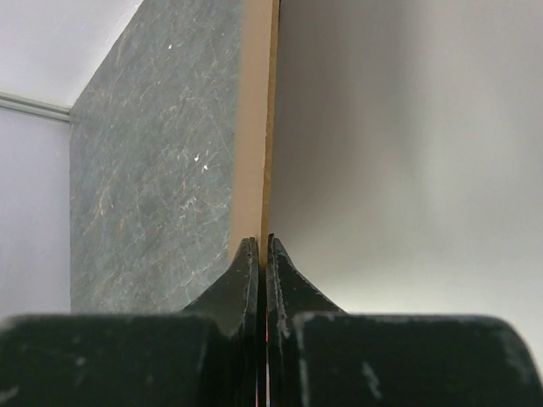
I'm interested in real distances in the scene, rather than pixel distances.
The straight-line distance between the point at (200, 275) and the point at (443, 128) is 30.6 cm.
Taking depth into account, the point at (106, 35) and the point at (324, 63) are 59.6 cm apart.
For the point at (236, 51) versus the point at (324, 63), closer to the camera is the point at (324, 63).
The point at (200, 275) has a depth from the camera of 44.5 cm.
